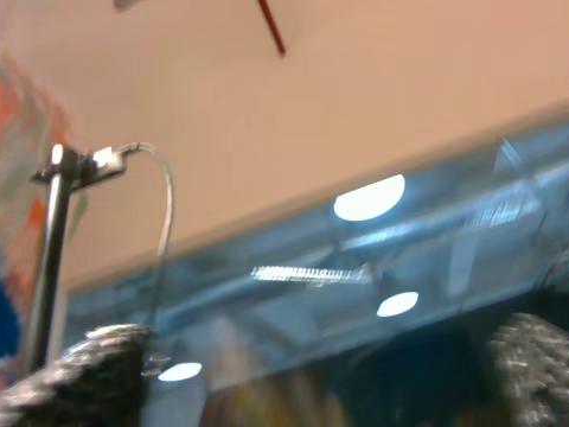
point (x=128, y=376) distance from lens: 0.1 meters
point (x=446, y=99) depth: 1.4 meters
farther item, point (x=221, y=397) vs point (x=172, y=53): point (x=221, y=397)
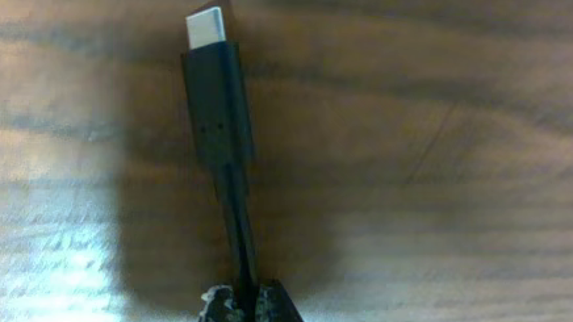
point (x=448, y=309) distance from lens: 0.1 meters
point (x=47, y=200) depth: 0.1 meters
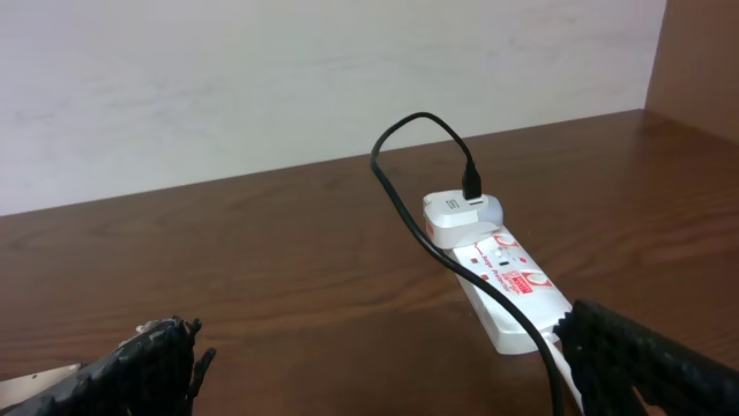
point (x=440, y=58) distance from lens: 0.6 meters
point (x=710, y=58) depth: 0.5 meters
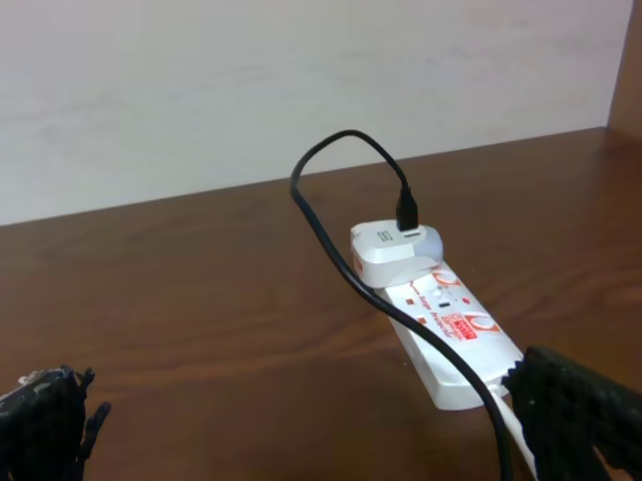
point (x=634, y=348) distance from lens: 0.3 meters
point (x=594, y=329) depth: 0.3 meters
